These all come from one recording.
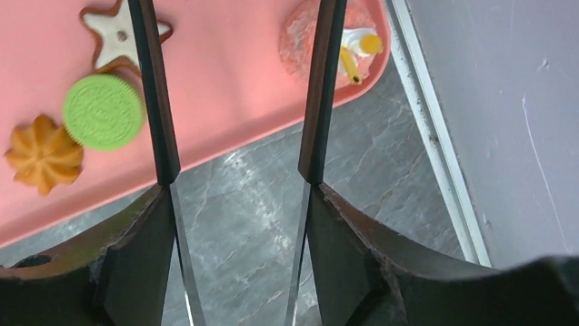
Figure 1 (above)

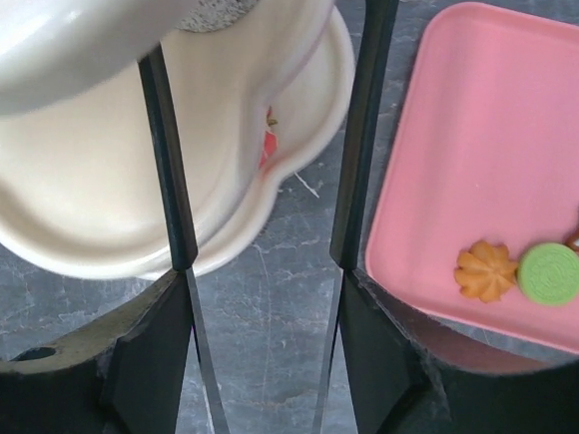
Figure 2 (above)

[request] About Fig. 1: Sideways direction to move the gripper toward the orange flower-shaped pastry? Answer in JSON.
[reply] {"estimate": "left"}
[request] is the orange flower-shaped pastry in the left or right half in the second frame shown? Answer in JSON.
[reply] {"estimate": "right"}
